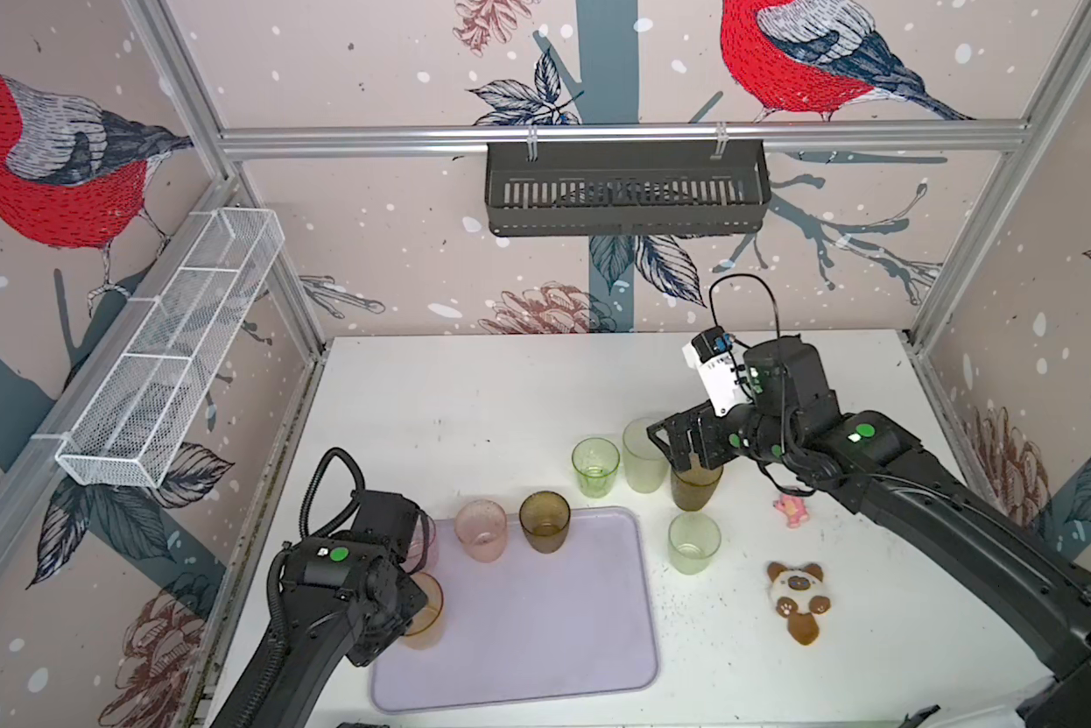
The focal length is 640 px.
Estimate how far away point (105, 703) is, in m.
0.74
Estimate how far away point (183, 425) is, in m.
0.72
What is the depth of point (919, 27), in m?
0.85
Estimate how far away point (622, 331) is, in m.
1.26
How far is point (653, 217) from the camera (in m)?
1.06
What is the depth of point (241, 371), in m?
1.04
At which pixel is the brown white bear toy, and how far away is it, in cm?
(800, 594), 87.6 cm
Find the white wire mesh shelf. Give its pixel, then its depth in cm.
(147, 393), 74.4 cm
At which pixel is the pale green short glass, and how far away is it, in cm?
(693, 538), 94.1 cm
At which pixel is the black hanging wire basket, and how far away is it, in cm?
(532, 187), 95.3 cm
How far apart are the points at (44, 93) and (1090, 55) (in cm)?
125.5
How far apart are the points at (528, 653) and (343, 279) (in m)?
0.74
